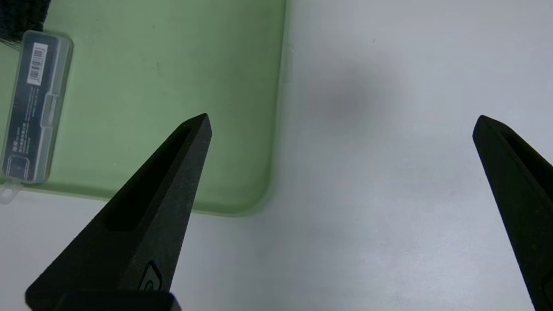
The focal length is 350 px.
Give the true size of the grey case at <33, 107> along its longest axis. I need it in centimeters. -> 12.7 centimeters
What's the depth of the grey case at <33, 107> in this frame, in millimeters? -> 284 millimeters
